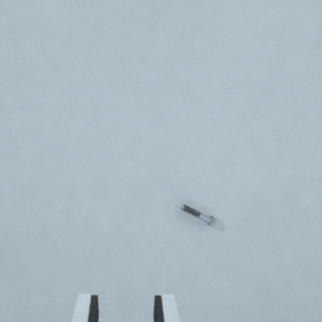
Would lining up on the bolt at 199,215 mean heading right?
Yes.
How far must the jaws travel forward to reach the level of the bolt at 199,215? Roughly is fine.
8 centimeters.
